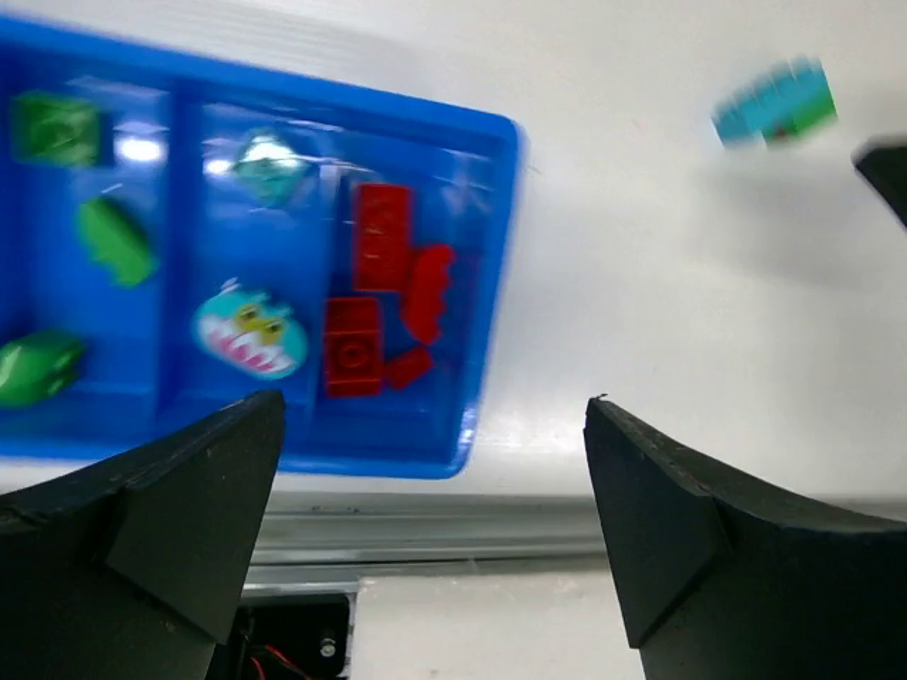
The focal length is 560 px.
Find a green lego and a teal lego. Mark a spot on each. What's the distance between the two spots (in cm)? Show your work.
Green lego: pixel (38, 360), depth ≈ 29.2 cm
Teal lego: pixel (252, 333), depth ≈ 31.9 cm
Difference in the image plane ≈ 10.6 cm
Depth difference = 31.9 − 29.2 = 2.7 cm
Straight-line distance = √(difference in the image plane² + depth difference²) = √(10.6² + 2.7²) = 10.9 cm
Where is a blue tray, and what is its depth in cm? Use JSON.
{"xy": [180, 112], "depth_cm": 29.5}
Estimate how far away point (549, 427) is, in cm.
42.1
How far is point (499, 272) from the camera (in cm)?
29.4
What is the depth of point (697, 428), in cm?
45.1
